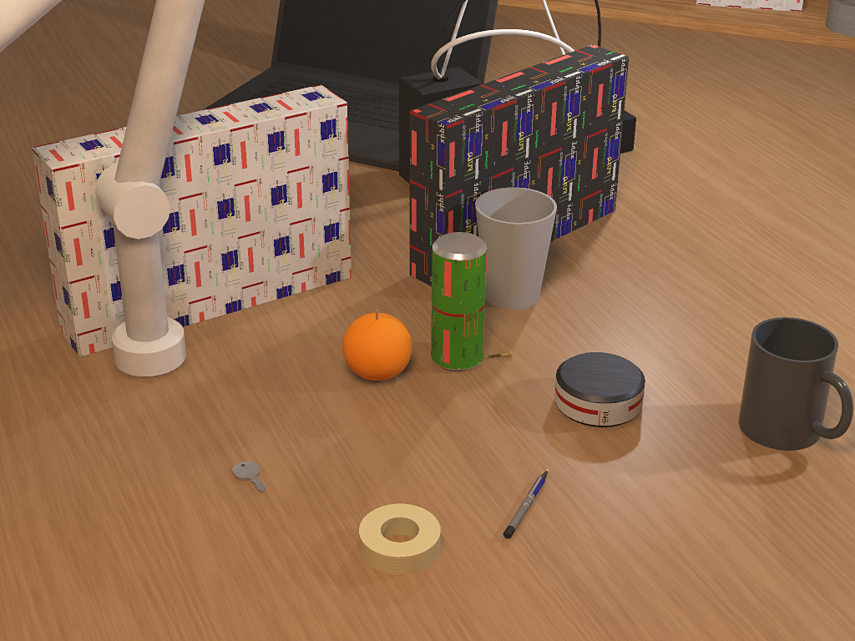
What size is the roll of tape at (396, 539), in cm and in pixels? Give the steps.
True span ≈ 6.7 cm
Opposite edges: (359, 539), (440, 539)
Apparent span = 440 - 359 = 81 px
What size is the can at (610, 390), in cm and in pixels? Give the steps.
True span ≈ 8.2 cm
Opposite edges: (555, 384), (642, 394)
Apparent span = sqrt((642 - 555)^2 + (394 - 384)^2) = 88 px
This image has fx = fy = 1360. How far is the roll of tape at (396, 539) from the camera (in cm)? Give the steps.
Distance = focal length * true span / apparent span = 1360 * 6.7 / 81 = 112.5 cm
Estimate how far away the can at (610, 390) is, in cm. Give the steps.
Distance = focal length * true span / apparent span = 1360 * 8.2 / 88 = 126.7 cm
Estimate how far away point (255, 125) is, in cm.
137.1
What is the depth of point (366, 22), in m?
1.979
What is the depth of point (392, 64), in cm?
197.1
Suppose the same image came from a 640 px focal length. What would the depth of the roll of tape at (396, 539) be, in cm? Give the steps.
Distance = focal length * true span / apparent span = 640 * 6.7 / 81 = 52.9 cm
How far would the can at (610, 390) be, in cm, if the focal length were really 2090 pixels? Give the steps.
Distance = focal length * true span / apparent span = 2090 * 8.2 / 88 = 194.8 cm
